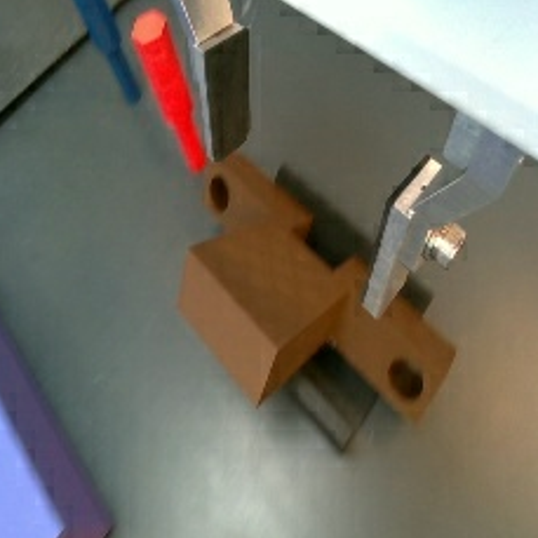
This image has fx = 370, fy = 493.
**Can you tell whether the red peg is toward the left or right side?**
Left

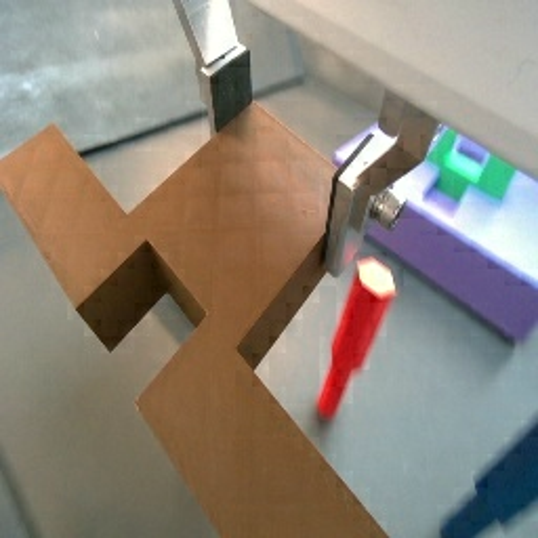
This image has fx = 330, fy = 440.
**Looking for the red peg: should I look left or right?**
Right

